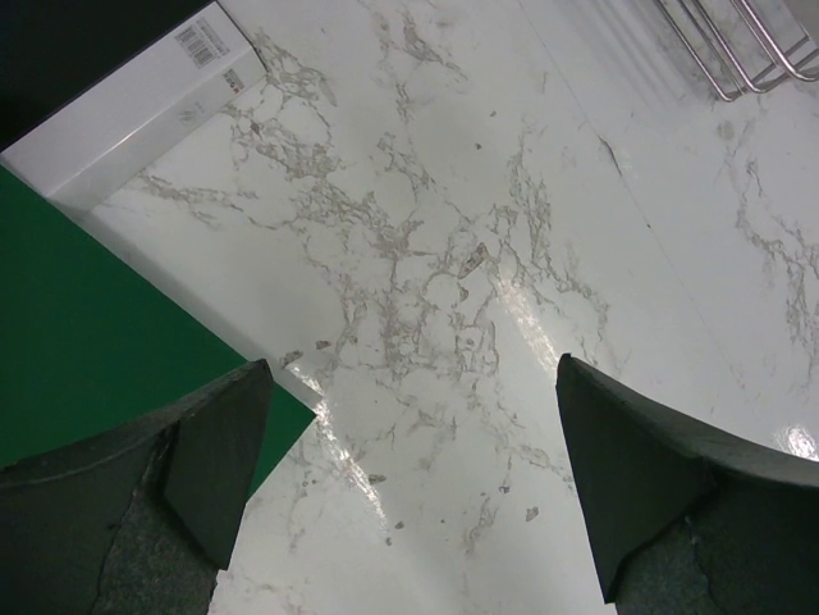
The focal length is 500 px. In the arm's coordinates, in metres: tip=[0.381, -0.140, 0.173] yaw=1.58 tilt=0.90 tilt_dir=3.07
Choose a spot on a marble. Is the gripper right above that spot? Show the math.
Marble: pixel (410, 385)
Going straight down, the gripper lands at: (390, 343)
Error right in the picture: about 0.012 m
Error up in the picture: about -0.025 m
Picture right, in the arm's axes = (cos(yaw), sin(yaw)) = (cos(1.58), sin(1.58)) = (-0.009, 1.000)
Picture up, in the arm's axes = (-sin(yaw), cos(yaw)) = (-1.000, -0.009)
Move = error right * picture right + error up * picture up = 0.012 * (-0.009, 1.000) + (-0.025) * (-1.000, -0.009) = (0.025, 0.012) m
Target = tip + move = (0.381, -0.140) + (0.025, 0.012) = (0.406, -0.128) m
Distance to move = sqrt(0.025^2 + 0.012^2) = 0.028 m
Lined up (within 0.02 m)? 0.028 >= 0.02, so no
